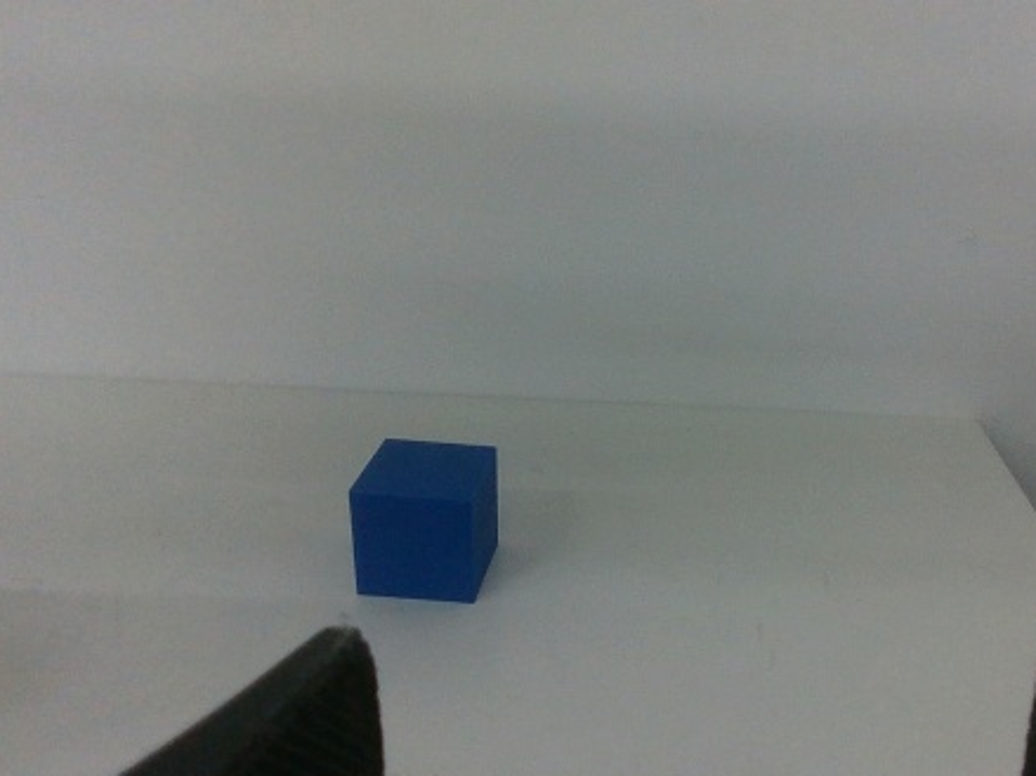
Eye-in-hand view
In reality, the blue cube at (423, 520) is 0.064 meters wide.
